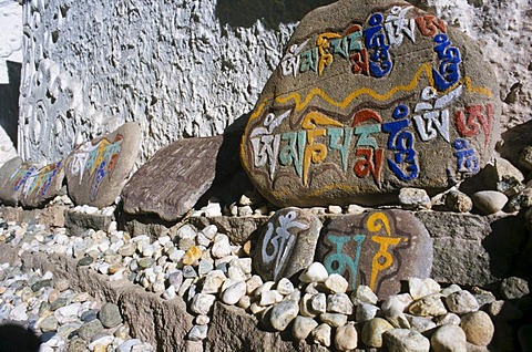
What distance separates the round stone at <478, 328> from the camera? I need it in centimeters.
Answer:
Approximately 129.0 centimeters.
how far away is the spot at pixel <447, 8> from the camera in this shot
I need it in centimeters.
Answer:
Estimated at 178.0 centimeters.
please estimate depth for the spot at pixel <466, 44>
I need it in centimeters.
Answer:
I'd say 161.2 centimeters.
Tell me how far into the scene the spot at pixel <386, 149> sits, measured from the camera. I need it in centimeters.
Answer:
About 168.4 centimeters.
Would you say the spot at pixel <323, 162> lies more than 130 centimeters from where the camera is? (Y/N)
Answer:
Y
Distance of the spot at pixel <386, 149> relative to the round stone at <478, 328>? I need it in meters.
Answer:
That's roughly 0.534 meters.
